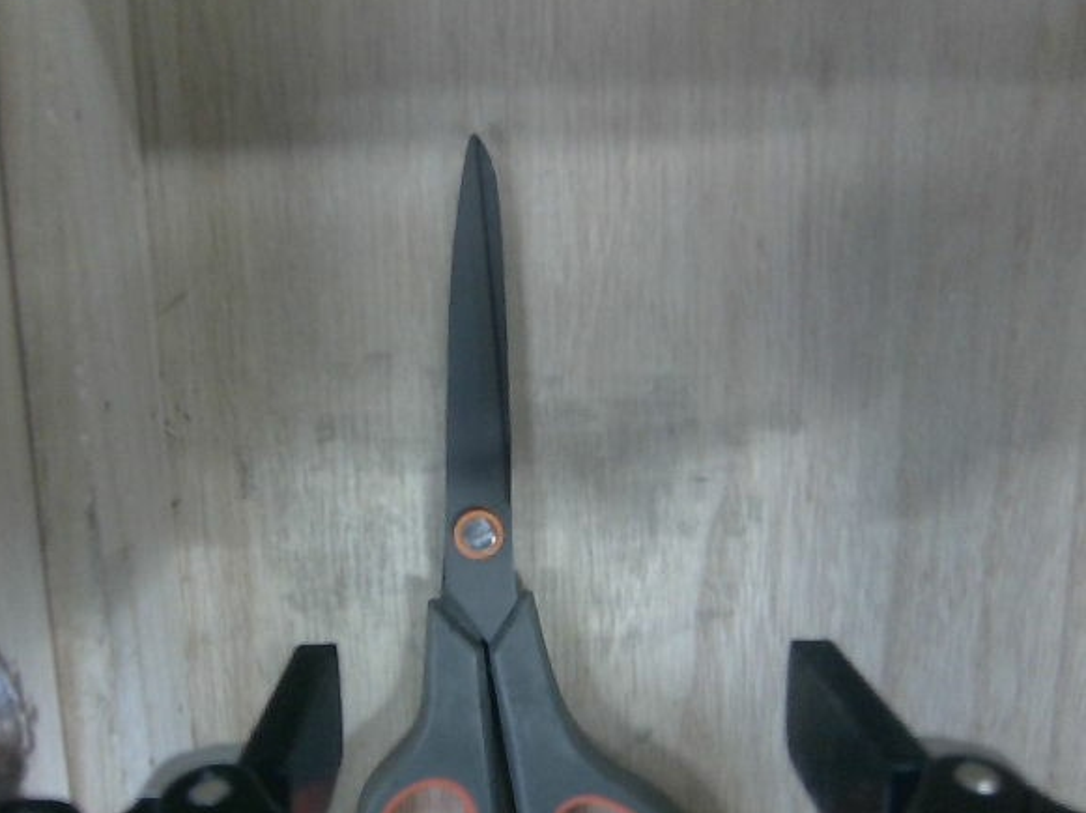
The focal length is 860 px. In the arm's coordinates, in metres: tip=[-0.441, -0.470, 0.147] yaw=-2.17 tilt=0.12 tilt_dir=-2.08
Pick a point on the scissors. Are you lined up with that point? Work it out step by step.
Scissors: pixel (494, 741)
Where the gripper would land: (539, 690)
Gap right in the image ≈ -0.010 m
Gap up in the image ≈ -0.013 m
Image right, in the arm's axes = (cos(yaw), sin(yaw)) = (cos(-2.17), sin(-2.17)) = (-0.564, -0.826)
Image up, in the arm's axes = (-sin(yaw), cos(yaw)) = (0.826, -0.564)
Move = gap right × image right + gap up × image up = -0.010 × (-0.564, -0.826) + (-0.013) × (0.826, -0.564) = (-0.005, 0.016) m
Goal = tip + move = (-0.441, -0.470) + (-0.005, 0.016) = (-0.446, -0.454) m
Distance to move = √((-0.005)² + 0.016²) = 0.017 m
Lined up (within 0.02 m)? 0.017 < 0.02, so yes
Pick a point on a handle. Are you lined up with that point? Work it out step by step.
Handle: pixel (453, 752)
Where the gripper would land: (539, 690)
Gap right in the image ≈ -0.019 m
Gap up in the image ≈ -0.013 m
Image right, in the arm's axes = (cos(yaw), sin(yaw)) = (cos(-2.17), sin(-2.17)) = (-0.564, -0.826)
Image up, in the arm's axes = (-sin(yaw), cos(yaw)) = (0.826, -0.564)
Move = gap right × image right + gap up × image up = -0.019 × (-0.564, -0.826) + (-0.013) × (0.826, -0.564) = (0.000, 0.023) m
Goal = tip + move = (-0.441, -0.470) + (0.000, 0.023) = (-0.441, -0.447) m
Distance to move = √(0.000² + 0.023²) = 0.023 m
Lined up (within 0.02 m)? 0.023 ≥ 0.02, so no
